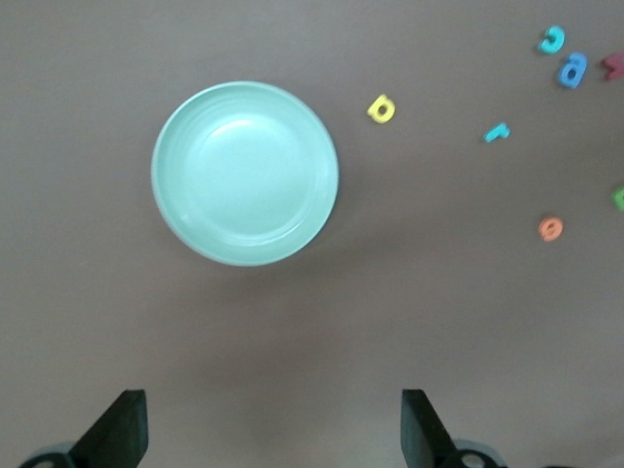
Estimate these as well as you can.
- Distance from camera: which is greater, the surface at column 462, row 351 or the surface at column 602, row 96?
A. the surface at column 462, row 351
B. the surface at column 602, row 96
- A. the surface at column 462, row 351
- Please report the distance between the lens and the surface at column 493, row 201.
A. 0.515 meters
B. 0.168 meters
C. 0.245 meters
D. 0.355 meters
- A. 0.515 meters
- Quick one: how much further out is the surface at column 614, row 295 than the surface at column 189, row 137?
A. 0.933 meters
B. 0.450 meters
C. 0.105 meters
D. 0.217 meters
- C. 0.105 meters
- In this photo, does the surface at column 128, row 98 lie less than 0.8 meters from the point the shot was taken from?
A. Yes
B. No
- A. Yes
